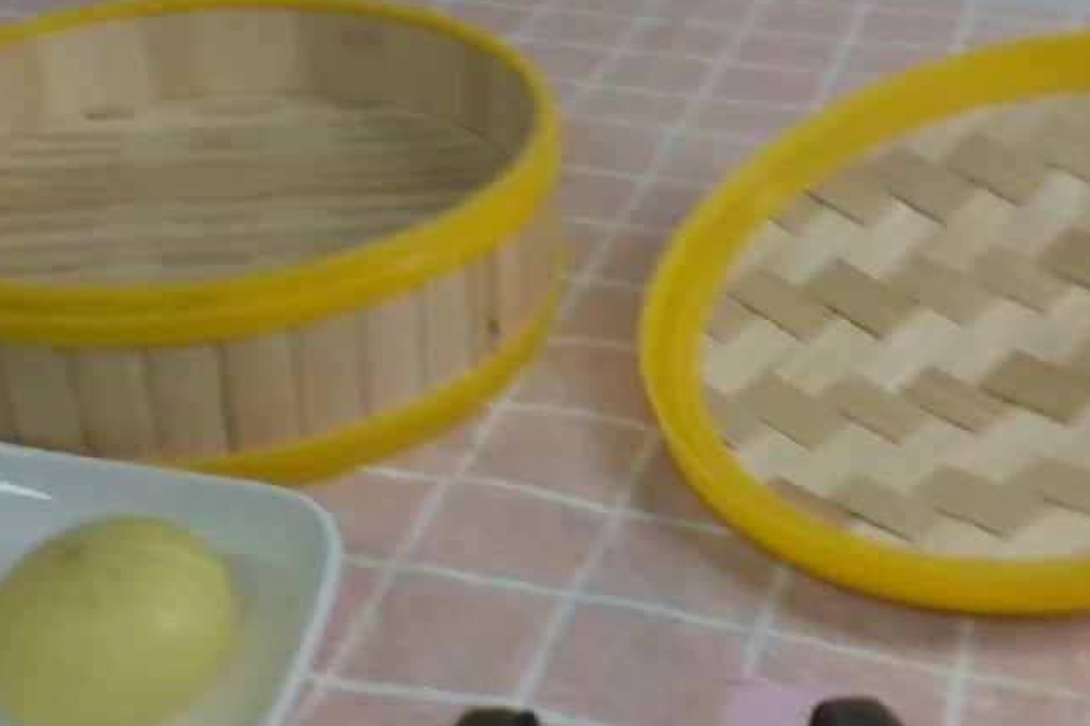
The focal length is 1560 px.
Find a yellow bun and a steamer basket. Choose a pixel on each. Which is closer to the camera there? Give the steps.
Yellow bun: at (112, 609), depth ≈ 33.3 cm
Steamer basket: at (181, 205), depth ≈ 52.3 cm
Compare the depths: 33.3 < 52.3
Closer: yellow bun
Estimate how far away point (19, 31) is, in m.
0.551
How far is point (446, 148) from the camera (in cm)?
55.1
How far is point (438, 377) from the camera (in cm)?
44.7
